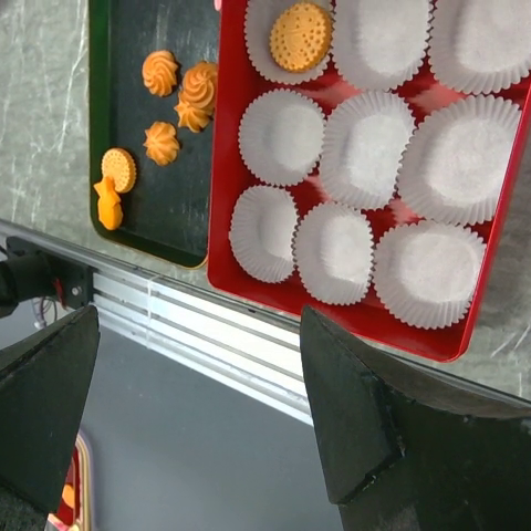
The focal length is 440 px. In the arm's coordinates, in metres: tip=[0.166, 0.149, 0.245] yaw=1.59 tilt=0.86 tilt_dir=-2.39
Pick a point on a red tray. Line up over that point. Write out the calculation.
Red tray: at (241, 83)
Going straight down, the gripper lands at: (396, 223)
Error right in the image ~ -0.121 m
Error up in the image ~ 0.103 m
Image right, in the arm's axes = (cos(yaw), sin(yaw)) = (cos(1.59), sin(1.59)) = (-0.019, 1.000)
Image up, in the arm's axes = (-sin(yaw), cos(yaw)) = (-1.000, -0.019)
Move = error right * image right + error up * image up = -0.121 * (-0.019, 1.000) + 0.103 * (-1.000, -0.019) = (-0.101, -0.123) m
New position = tip + move = (0.166, 0.149) + (-0.101, -0.123) = (0.065, 0.026) m
Length of the move = sqrt((-0.101)**2 + (-0.123)**2) = 0.159 m
Lined up to begin with (within 0.02 m)? 0.159 >= 0.02, so no
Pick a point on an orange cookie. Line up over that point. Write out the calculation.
Orange cookie: at (118, 163)
Going straight down, the gripper lands at: (396, 223)
Error right in the image ~ -0.293 m
Error up in the image ~ 0.037 m
Image right, in the arm's axes = (cos(yaw), sin(yaw)) = (cos(1.59), sin(1.59)) = (-0.019, 1.000)
Image up, in the arm's axes = (-sin(yaw), cos(yaw)) = (-1.000, -0.019)
Move = error right * image right + error up * image up = -0.293 * (-0.019, 1.000) + 0.037 * (-1.000, -0.019) = (-0.031, -0.294) m
New position = tip + move = (0.166, 0.149) + (-0.031, -0.294) = (0.135, -0.145) m
Length of the move = sqrt((-0.031)**2 + (-0.294)**2) = 0.296 m
Lined up to begin with (within 0.02 m)? 0.296 >= 0.02, so no
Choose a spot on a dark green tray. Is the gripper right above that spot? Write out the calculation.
Dark green tray: at (165, 226)
Going straight down, the gripper lands at: (396, 223)
Error right in the image ~ -0.239 m
Error up in the image ~ -0.029 m
Image right, in the arm's axes = (cos(yaw), sin(yaw)) = (cos(1.59), sin(1.59)) = (-0.019, 1.000)
Image up, in the arm's axes = (-sin(yaw), cos(yaw)) = (-1.000, -0.019)
Move = error right * image right + error up * image up = -0.239 * (-0.019, 1.000) + (-0.029) * (-1.000, -0.019) = (0.034, -0.238) m
New position = tip + move = (0.166, 0.149) + (0.034, -0.238) = (0.200, -0.089) m
Length of the move = sqrt(0.034**2 + (-0.238)**2) = 0.240 m
Lined up (within 0.02 m)? 0.240 >= 0.02, so no
